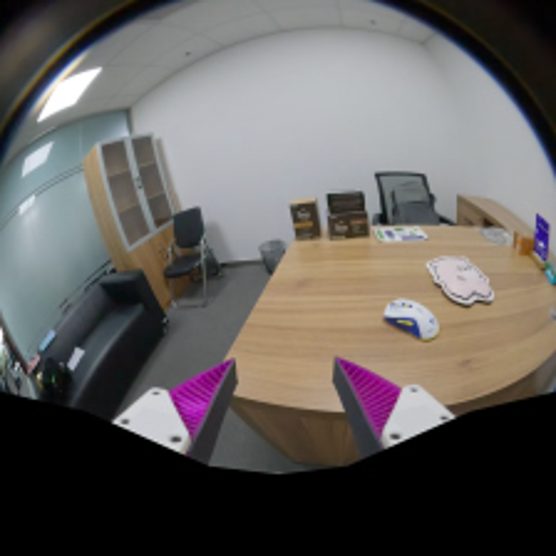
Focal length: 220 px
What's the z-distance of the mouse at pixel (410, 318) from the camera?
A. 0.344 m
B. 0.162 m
A
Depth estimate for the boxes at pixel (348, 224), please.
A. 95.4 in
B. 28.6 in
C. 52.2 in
B
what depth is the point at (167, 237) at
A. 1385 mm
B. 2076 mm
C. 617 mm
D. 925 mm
B
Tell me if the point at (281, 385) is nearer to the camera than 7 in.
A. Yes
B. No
B
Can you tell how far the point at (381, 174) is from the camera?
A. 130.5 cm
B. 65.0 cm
A
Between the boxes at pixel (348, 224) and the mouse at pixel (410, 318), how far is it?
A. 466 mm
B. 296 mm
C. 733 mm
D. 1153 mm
A
